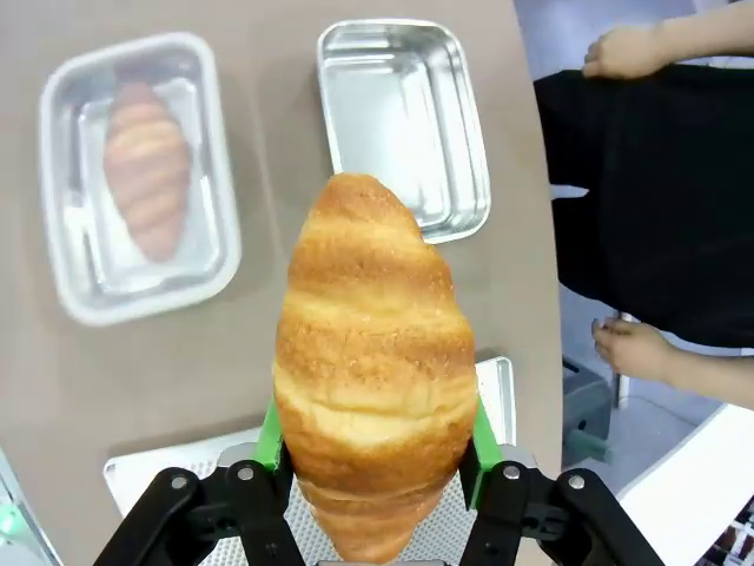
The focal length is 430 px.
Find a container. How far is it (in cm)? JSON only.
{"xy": [113, 280], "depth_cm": 29.4}
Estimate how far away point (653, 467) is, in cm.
61.1
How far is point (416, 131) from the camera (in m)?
0.374
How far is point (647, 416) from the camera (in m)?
1.866
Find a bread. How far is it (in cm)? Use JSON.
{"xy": [375, 376], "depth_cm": 10.1}
